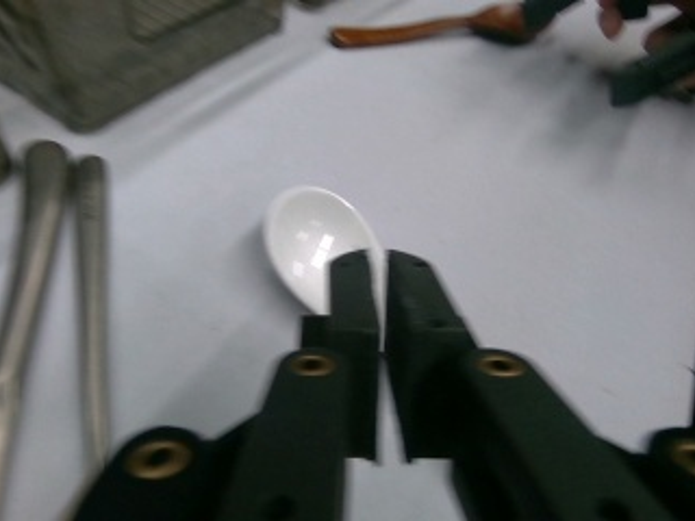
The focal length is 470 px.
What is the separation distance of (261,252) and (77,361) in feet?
0.248

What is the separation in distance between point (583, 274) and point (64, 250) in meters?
0.220

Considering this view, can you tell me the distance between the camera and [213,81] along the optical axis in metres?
0.246

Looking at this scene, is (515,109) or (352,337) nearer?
(352,337)

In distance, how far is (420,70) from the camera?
0.970ft

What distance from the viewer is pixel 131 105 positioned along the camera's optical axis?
8.48 inches

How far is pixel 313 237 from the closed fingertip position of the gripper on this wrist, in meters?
0.075

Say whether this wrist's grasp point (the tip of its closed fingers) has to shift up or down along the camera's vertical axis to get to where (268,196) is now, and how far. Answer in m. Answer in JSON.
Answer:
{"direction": "up", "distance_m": 0.036}

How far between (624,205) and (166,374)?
243mm

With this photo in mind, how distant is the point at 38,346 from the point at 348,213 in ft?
0.392

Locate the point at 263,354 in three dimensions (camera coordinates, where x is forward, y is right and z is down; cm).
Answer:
(16.5, -2.9, 3.3)

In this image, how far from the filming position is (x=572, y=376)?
186 mm

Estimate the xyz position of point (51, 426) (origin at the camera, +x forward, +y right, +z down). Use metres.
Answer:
(0.137, -0.088, 0.049)

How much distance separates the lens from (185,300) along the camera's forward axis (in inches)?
6.70

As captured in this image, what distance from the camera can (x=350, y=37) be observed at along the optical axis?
11.35 inches

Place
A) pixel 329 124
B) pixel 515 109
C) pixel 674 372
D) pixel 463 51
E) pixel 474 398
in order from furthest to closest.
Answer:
pixel 463 51
pixel 515 109
pixel 329 124
pixel 674 372
pixel 474 398

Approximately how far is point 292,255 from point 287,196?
0.023 m

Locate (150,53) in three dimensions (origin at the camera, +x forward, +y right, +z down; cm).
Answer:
(20.8, -8.8, -9.3)

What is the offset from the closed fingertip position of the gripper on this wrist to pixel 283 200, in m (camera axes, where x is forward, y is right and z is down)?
(0.064, -0.031, -0.030)

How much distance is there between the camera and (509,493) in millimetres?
55

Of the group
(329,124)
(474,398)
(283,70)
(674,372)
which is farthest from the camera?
(283,70)

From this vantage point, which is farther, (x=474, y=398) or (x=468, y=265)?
(x=468, y=265)

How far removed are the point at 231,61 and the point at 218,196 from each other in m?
0.101

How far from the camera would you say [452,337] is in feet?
0.251

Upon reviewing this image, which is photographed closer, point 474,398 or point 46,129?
point 474,398

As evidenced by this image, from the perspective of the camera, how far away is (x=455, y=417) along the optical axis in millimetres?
73

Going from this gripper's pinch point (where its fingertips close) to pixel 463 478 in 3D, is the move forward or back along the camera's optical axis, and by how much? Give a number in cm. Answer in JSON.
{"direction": "back", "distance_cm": 4.3}
